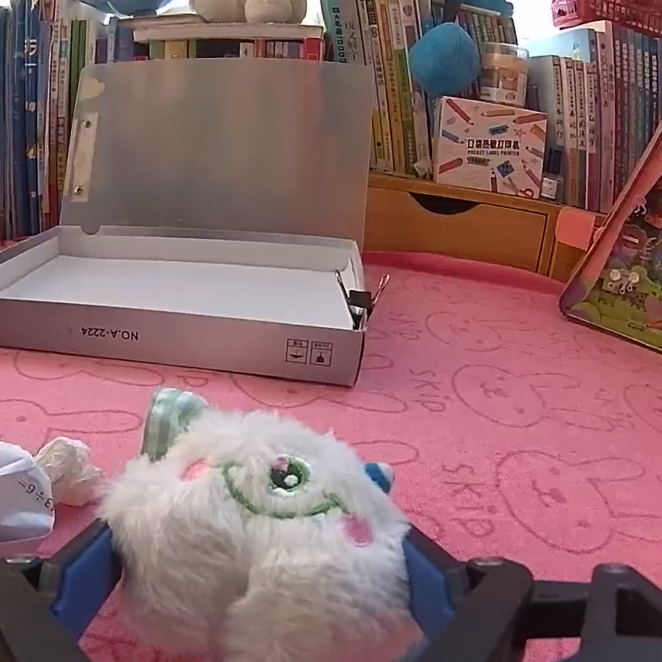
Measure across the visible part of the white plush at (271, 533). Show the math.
Actual size ~ 6.6 cm
Endpoints: (114, 541), (409, 527)
Size in the image = sqrt((409 - 114)**2 + (541 - 527)**2) = 295 px
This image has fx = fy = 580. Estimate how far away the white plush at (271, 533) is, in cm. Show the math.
Depth = focal length * actual size / size in the image = 580 * 6.6 / 295 = 13.0 cm
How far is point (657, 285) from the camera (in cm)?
41.4
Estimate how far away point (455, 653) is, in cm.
6.5
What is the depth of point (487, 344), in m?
0.406
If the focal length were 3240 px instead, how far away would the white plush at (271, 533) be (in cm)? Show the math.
Depth = focal length * actual size / size in the image = 3240 * 6.6 / 295 = 72.5 cm
